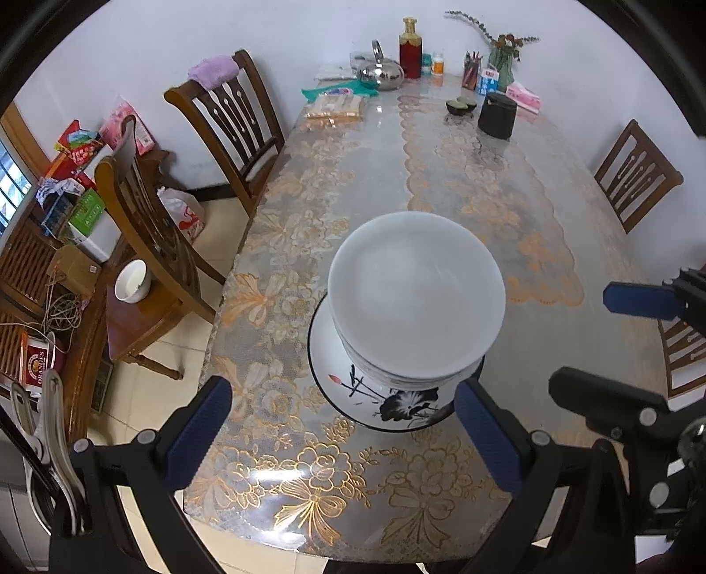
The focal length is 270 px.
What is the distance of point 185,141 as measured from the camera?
1153mm

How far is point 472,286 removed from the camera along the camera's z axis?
182mm

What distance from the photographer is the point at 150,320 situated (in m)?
0.726

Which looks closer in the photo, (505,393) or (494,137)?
(505,393)

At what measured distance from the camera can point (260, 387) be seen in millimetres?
294

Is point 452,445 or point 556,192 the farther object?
point 556,192

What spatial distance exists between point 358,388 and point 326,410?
0.161 feet

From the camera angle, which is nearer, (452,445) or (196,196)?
(452,445)

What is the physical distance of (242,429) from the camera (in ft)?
0.894

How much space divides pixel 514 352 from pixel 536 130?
0.719 meters

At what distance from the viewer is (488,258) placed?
177 mm

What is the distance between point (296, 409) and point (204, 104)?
932 millimetres

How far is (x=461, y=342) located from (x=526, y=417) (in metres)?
0.195

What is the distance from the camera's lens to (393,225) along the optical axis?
0.199m

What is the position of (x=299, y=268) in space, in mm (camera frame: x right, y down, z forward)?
(-57, -43, 363)

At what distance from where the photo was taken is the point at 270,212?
16.52 inches

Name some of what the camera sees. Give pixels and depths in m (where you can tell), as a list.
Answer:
- lace-covered table (463, 186)
- black canister (497, 116): 0.440 m
- ink lotus (380, 411): 0.244 m
- steel kettle (382, 71): 0.579 m

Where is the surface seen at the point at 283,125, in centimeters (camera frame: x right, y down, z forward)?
(-28.3, -85.4, 109.3)
